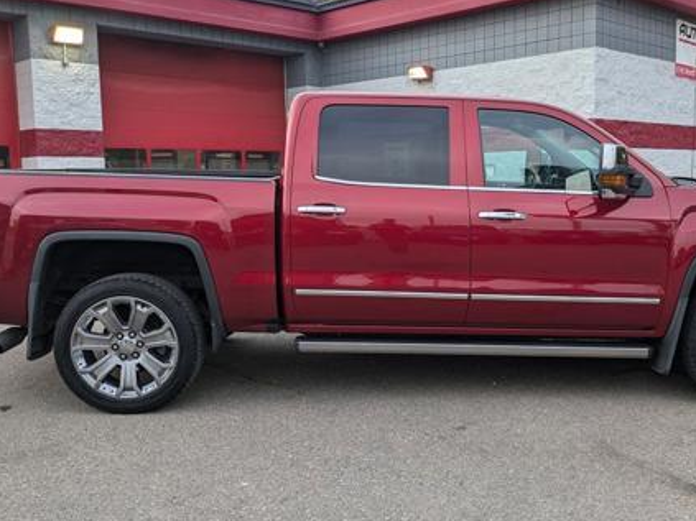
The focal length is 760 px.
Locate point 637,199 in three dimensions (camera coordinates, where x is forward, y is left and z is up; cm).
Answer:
(455, -178, 37)

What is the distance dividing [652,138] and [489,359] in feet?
25.7

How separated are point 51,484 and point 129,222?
5.18 ft

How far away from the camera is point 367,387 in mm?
5179

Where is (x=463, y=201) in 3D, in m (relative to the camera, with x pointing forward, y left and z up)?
(4.61, -0.70, 0.36)

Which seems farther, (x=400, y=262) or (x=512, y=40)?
(x=512, y=40)

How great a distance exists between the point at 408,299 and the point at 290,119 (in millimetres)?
1389

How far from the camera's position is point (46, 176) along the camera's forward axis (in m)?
4.71

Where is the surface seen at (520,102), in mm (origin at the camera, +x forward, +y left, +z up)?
(4774, -1098, 1005)

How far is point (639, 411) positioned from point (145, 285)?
10.1 feet

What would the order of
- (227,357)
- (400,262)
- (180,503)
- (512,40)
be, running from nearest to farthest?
(180,503) < (400,262) < (227,357) < (512,40)

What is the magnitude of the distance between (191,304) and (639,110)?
9.28m

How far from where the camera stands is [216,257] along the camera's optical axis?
466cm

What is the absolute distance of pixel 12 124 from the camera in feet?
39.2

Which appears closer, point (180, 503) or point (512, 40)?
point (180, 503)

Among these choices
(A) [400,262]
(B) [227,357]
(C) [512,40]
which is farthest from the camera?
(C) [512,40]

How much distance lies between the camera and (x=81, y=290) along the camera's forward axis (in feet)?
16.0

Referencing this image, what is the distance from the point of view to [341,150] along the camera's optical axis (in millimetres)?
4801

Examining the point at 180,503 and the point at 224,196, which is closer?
the point at 180,503

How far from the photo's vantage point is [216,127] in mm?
13843

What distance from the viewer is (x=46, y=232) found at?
184 inches

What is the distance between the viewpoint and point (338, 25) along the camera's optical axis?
46.4ft

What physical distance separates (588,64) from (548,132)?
6775mm
